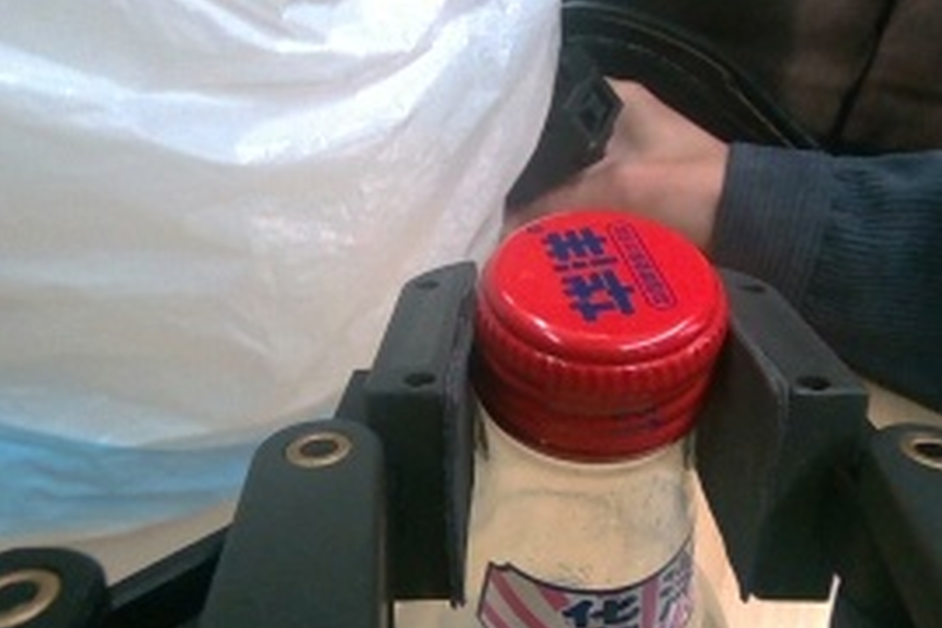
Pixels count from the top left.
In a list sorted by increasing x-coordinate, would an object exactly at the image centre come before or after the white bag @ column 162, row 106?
After
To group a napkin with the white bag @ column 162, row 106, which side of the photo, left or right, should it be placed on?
Left
